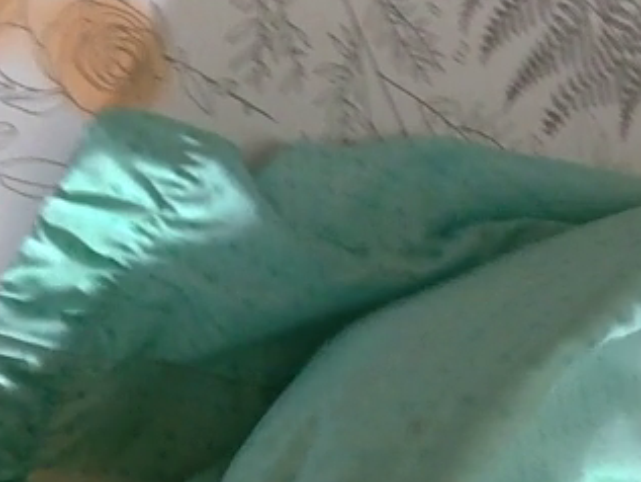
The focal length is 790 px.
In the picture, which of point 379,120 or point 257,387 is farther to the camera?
point 379,120

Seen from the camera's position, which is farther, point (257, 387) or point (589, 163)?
point (589, 163)

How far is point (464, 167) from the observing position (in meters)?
0.214

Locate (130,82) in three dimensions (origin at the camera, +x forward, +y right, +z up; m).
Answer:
(0.176, -0.043, 0.036)

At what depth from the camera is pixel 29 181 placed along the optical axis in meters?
0.164

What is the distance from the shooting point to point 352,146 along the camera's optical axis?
0.215 meters

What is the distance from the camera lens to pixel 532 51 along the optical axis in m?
0.258

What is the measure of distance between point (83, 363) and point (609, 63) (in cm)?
21.3

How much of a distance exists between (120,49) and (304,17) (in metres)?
0.052

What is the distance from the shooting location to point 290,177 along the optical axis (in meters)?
0.197

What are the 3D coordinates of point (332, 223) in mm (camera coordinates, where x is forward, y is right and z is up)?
(193, 3, 4)

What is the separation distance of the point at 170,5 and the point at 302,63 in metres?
0.039

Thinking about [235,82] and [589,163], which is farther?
[589,163]

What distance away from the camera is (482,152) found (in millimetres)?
222

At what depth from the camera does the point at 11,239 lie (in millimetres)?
163

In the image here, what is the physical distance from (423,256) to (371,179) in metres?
0.024

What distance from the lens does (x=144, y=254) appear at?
16.7cm
